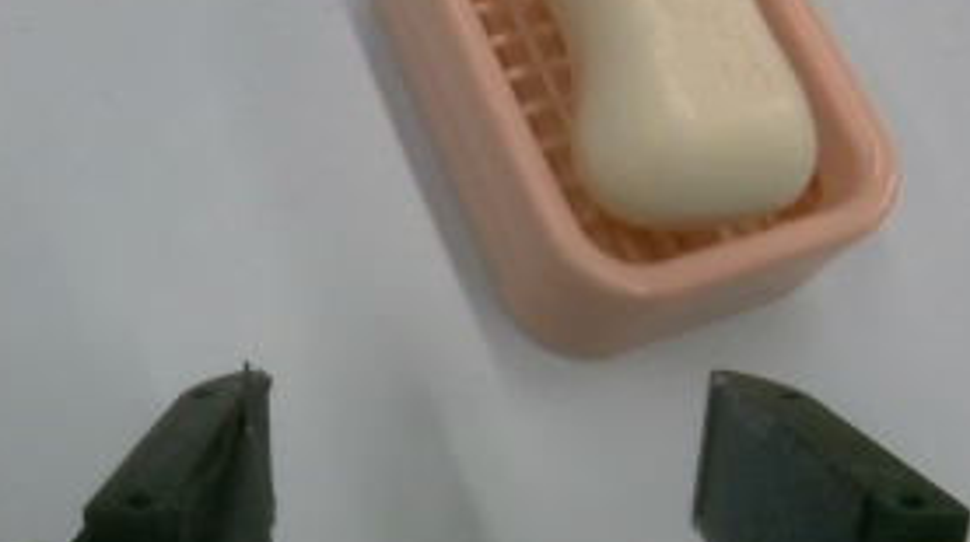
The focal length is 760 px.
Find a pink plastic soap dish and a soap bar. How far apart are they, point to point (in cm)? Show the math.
Pink plastic soap dish: pixel (611, 284), depth ≈ 14.4 cm
Soap bar: pixel (691, 117), depth ≈ 14.1 cm
Difference across the image ≈ 3.4 cm
Depth difference = 14.4 − 14.1 = 0.3 cm
Distance = √(difference across the image² + depth difference²) = √(3.4² + 0.3²) = 3.4 cm
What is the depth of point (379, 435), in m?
0.163
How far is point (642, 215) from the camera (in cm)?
14.7
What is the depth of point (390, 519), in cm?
15.9
